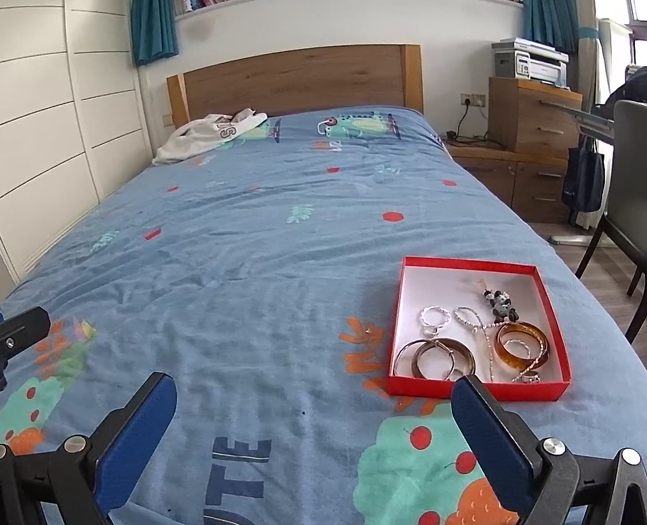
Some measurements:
Report the depth value at the spot at pixel (449, 498). In centimetres, please.
About 20.9 cm
Does the spot at pixel (321, 237) or the spot at pixel (570, 425) sit farther from the camera?
The spot at pixel (321, 237)
Does the spot at pixel (306, 43) lie farther from the camera than the spot at pixel (138, 322)? Return a boolean.
True
Which is further off, the spot at pixel (362, 442) or the spot at pixel (584, 233)?
The spot at pixel (584, 233)
How far is the spot at pixel (449, 498) located from the spot at pixel (570, 425) (centimetres)?
About 15.1 cm
If you measured straight from the spot at pixel (362, 442) to the spot at pixel (321, 237) with a ruler, what would you get (centimetres)?
About 40.5 cm
